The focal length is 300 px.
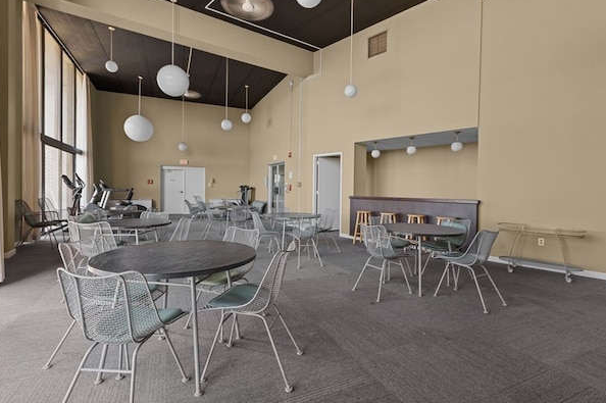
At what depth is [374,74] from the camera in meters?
6.83

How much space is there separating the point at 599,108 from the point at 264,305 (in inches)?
205

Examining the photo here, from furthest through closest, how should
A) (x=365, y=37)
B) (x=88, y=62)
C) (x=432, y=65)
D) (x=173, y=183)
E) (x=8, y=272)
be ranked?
(x=173, y=183), (x=88, y=62), (x=365, y=37), (x=432, y=65), (x=8, y=272)

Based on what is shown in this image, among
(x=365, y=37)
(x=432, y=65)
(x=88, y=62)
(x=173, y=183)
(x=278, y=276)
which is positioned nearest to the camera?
(x=278, y=276)

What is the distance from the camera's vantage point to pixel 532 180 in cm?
473

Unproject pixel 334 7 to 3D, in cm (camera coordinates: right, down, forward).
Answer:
(61, -382, 586)

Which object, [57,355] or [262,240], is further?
[262,240]

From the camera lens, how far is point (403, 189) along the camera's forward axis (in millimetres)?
8244

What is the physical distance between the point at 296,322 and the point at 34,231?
6.62 metres

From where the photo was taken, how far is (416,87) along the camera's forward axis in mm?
6057

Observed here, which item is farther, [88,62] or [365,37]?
[88,62]

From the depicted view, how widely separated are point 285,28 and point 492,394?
7.02 metres

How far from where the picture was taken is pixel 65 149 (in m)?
7.77

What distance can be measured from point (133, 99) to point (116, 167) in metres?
2.56

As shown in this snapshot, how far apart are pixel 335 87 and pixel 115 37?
5.20 metres

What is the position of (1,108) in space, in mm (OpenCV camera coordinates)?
(-4339, -1339, 4312)

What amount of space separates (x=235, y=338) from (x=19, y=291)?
284 centimetres

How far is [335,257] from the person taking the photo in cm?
536

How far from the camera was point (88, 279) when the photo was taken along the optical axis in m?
1.40

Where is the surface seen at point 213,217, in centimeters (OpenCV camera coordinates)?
(-228, 41, 770)

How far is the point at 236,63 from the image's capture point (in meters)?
8.26

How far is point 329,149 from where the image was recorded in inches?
315

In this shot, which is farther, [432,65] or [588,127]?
[432,65]
